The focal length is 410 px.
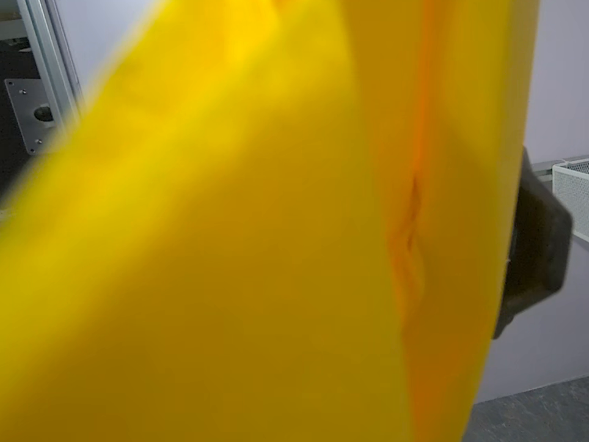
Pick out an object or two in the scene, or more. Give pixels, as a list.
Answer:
- napkin (193, 329)

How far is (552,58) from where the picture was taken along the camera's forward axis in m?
0.629

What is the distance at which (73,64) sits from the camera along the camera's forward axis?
28.70 inches

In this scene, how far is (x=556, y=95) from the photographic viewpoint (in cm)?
63.7

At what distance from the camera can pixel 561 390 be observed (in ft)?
2.151

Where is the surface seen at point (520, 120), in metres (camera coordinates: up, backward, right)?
(0.012, -0.047, 0.028)

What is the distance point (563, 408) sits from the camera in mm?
614

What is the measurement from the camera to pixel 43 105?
2.757 feet

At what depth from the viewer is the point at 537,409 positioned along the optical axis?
24.78 inches

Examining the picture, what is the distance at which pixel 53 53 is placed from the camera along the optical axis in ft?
2.322
